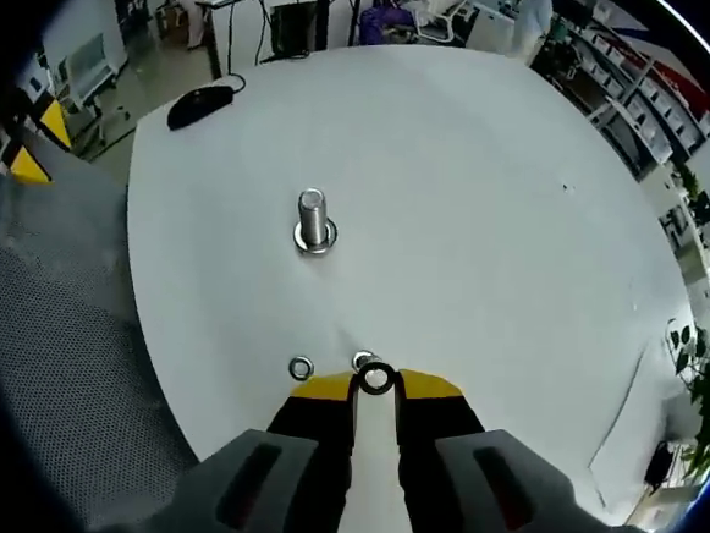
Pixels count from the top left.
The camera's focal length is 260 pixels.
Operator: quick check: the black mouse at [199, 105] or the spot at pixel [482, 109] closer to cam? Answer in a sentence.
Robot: Between the black mouse at [199, 105] and the spot at pixel [482, 109], the one that comes first in depth is the black mouse at [199, 105].
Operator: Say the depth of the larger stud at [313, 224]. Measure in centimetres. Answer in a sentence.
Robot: Seen from the camera, the larger stud at [313, 224] lies at a depth of 18.1 cm.
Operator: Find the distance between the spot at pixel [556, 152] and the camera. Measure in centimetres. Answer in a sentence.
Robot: Measured from the camera, the spot at pixel [556, 152] is 35.0 cm away.
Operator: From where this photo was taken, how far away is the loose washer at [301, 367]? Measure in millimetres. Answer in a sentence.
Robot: The loose washer at [301, 367] appears at a camera distance of 187 mm.
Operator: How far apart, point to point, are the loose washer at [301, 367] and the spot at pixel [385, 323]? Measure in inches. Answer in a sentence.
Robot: In the real scene, the loose washer at [301, 367] and the spot at pixel [385, 323] are separated by 3.0 in, point to point.
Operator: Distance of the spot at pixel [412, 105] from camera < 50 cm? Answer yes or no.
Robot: Yes
